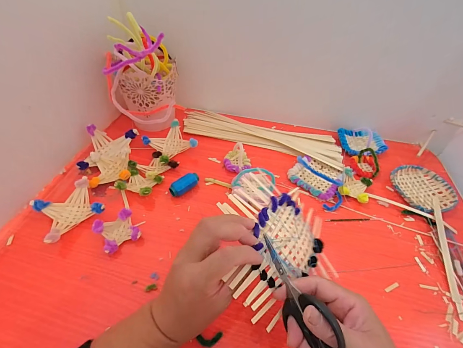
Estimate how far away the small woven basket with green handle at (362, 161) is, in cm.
49.5
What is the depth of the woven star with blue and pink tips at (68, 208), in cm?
38.3
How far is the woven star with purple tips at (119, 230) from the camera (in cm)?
37.1
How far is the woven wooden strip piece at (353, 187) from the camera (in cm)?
46.0
